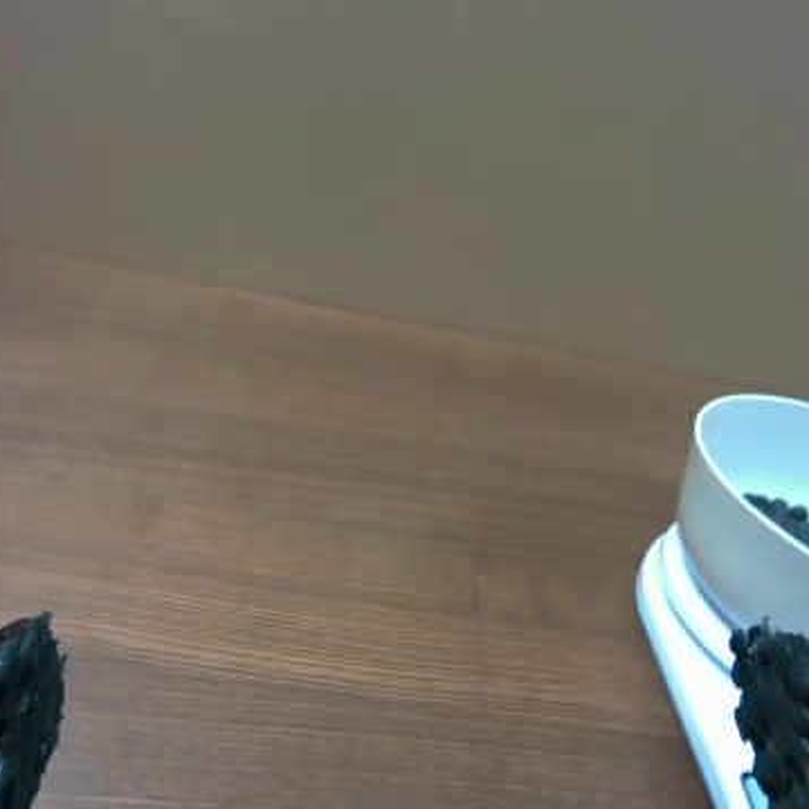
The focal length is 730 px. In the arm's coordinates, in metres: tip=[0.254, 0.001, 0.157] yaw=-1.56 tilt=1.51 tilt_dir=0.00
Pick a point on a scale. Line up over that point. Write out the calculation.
Scale: at (688, 630)
Spot straight below the gripper: below the picture
Offset right in the picture ~ 0.155 m
Offset up in the picture ~ 0.169 m
Picture right, in the arm's axes = (cos(yaw), sin(yaw)) = (cos(-1.56), sin(-1.56)) = (0.011, -1.000)
Picture up, in the arm's axes = (-sin(yaw), cos(yaw)) = (1.000, 0.011)
Move = offset right * picture right + offset up * picture up = 0.155 * (0.011, -1.000) + 0.169 * (1.000, 0.011) = (0.171, -0.153) m
Target = tip + move = (0.254, 0.001) + (0.171, -0.153) = (0.425, -0.152) m
Length of the move = sqrt(0.171**2 + (-0.153)**2) = 0.229 m
Already lined up (within 0.02 m)? 0.229 >= 0.02, so no
